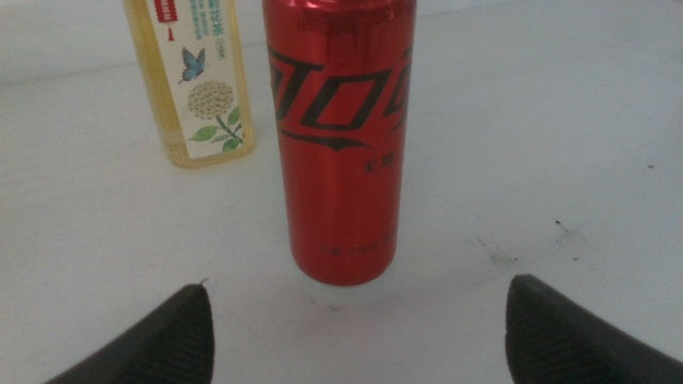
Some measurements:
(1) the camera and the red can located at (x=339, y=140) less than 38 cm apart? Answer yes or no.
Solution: Yes
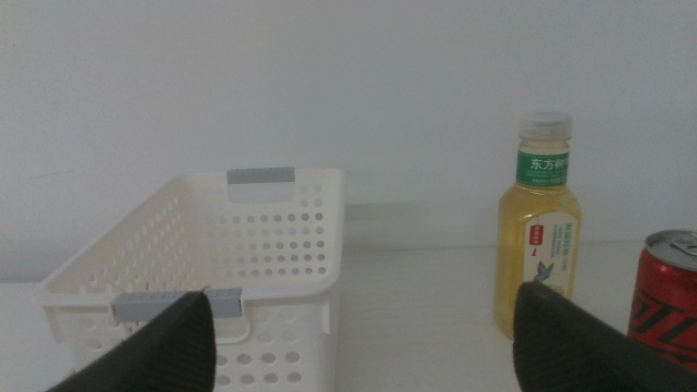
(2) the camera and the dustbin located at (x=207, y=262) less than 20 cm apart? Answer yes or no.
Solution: No
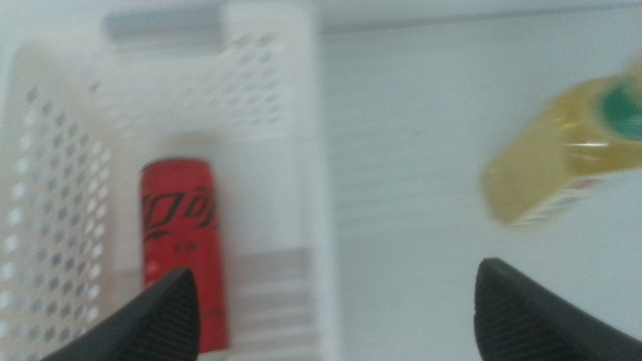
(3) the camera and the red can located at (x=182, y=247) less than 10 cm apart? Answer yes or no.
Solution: No
